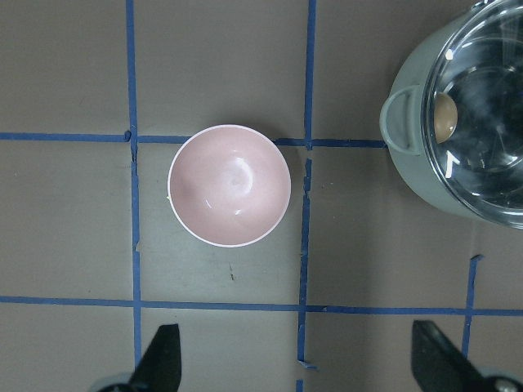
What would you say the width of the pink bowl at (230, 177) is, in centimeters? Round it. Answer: 15 centimeters.
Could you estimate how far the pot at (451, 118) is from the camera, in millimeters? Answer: 434 millimeters.
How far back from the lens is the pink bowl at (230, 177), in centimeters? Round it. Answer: 51 centimeters.
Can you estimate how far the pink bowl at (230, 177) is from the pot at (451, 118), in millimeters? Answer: 280 millimeters.
